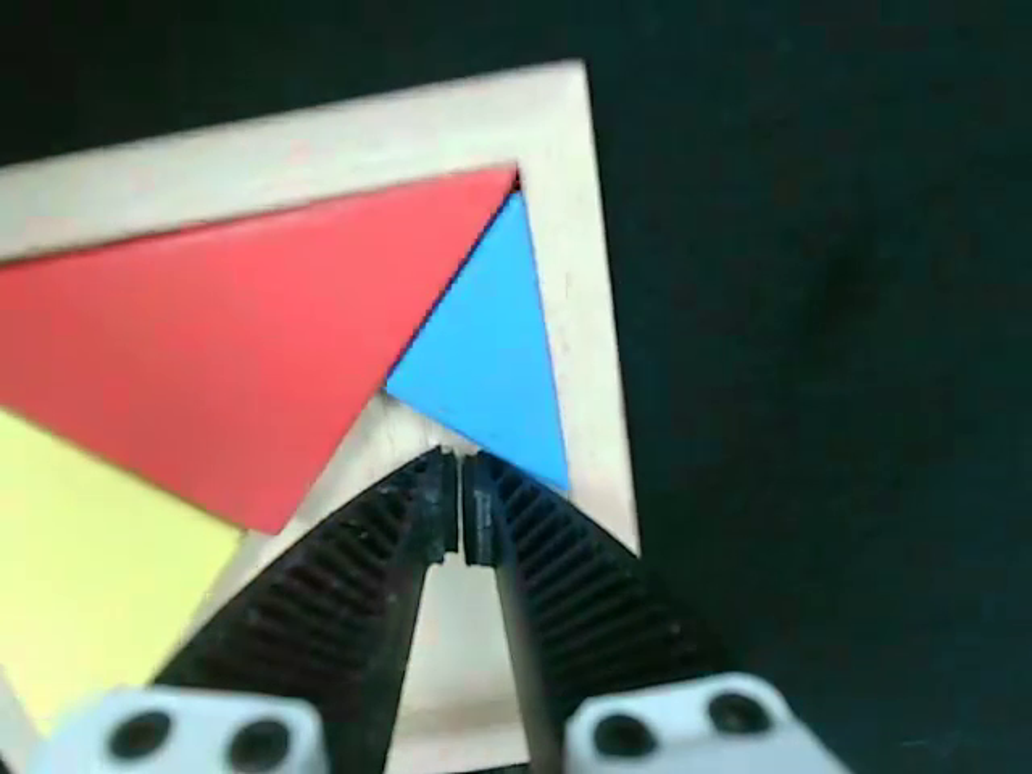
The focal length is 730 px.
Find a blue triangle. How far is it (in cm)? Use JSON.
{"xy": [474, 371], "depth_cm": 11.9}
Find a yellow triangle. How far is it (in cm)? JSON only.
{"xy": [108, 563], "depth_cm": 12.4}
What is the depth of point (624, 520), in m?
0.135
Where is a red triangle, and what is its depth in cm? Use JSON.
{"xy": [210, 355], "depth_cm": 11.3}
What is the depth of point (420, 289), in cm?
11.3
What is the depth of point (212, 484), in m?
0.121
